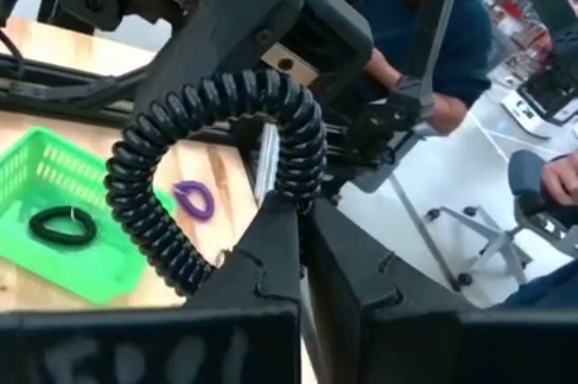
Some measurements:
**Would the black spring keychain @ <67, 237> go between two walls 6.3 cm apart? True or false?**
True.

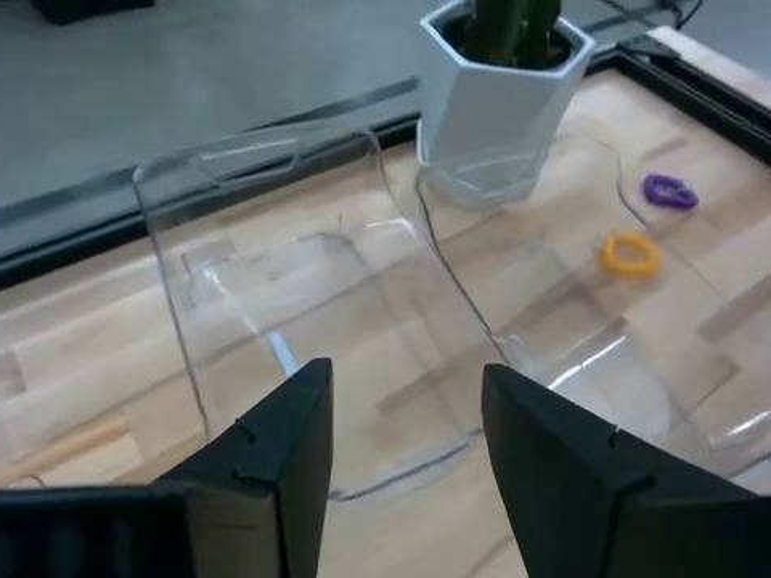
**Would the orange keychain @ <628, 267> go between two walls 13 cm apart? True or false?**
True.

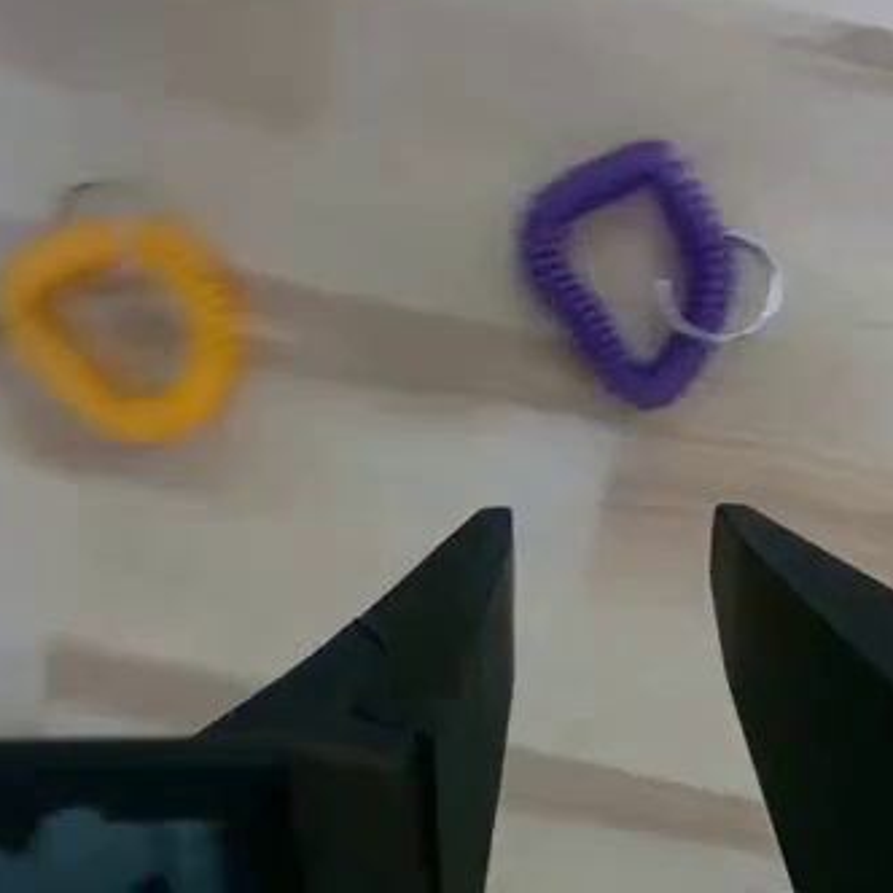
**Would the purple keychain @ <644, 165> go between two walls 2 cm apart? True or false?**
False.

